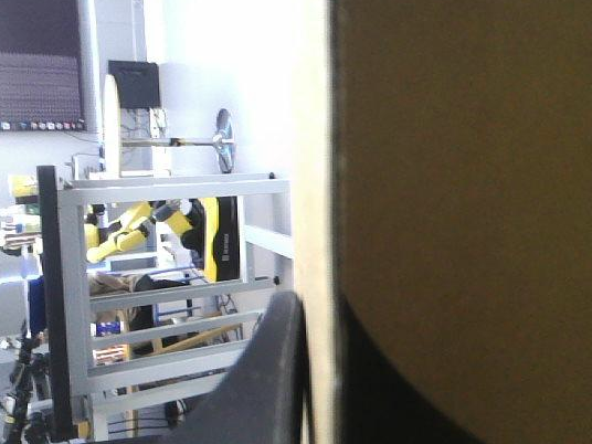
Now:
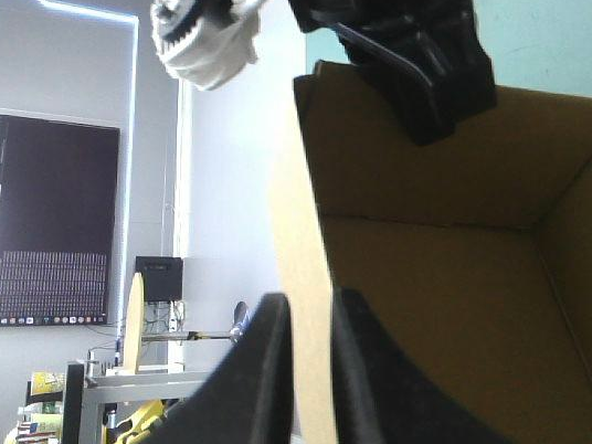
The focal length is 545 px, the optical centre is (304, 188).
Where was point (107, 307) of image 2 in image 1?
[85, 114]
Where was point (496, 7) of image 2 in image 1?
out of view
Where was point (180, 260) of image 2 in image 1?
[156, 65]
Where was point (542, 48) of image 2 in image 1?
out of view
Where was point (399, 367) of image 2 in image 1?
on the gripper
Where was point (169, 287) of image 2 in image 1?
[147, 94]
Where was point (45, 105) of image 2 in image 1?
out of view
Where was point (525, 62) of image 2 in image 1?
out of view
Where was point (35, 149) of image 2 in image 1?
out of view
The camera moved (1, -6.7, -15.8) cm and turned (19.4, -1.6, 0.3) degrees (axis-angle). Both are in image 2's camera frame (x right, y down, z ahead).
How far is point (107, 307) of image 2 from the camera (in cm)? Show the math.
Match in image 1: (85, 114)
Lens distortion: small
With the camera's turn undone = (85, 114) rotated by (-19.4, 1.6, -0.3) degrees = (100, 301)
Disparity in x = 100 − 107 = -7 px, too small to triangulate
Depth by eye ≈ 396.6 cm
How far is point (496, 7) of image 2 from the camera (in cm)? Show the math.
Match in image 1: out of view, so can't triangulate
Depth by eye ≈ 42.2 cm
